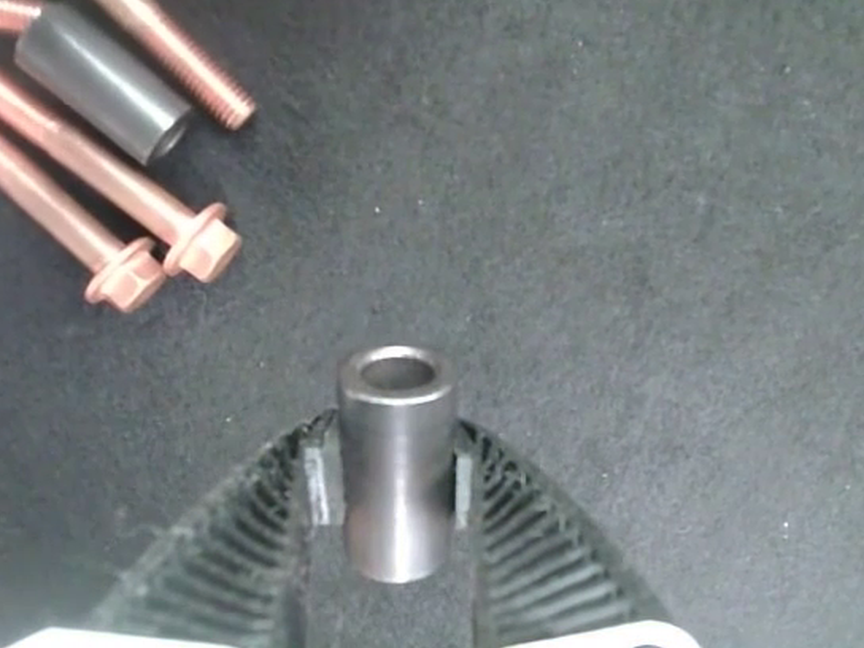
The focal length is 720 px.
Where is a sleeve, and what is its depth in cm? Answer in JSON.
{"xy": [397, 429], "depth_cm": 11.2}
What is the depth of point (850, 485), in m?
0.21
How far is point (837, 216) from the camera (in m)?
0.19
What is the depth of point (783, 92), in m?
0.18
